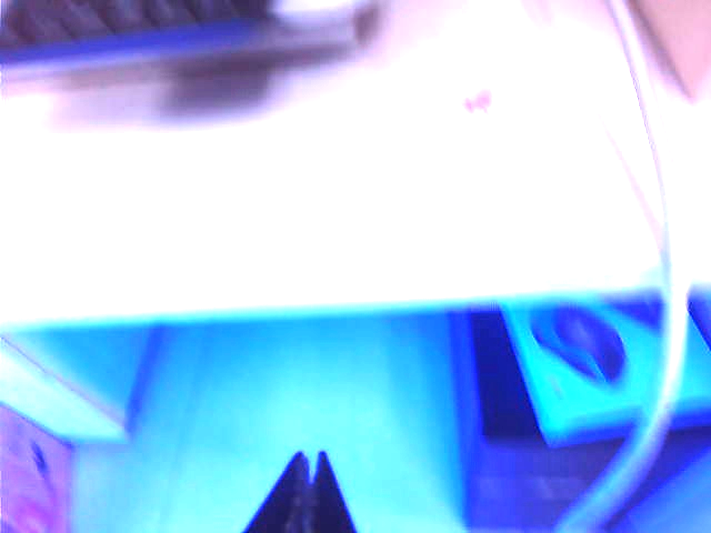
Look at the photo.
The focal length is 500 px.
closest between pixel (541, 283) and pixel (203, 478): pixel (541, 283)
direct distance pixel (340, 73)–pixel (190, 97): 0.089 m
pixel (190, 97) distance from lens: 0.299 m
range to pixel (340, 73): 0.294 m
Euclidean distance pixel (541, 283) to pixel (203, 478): 0.664 m
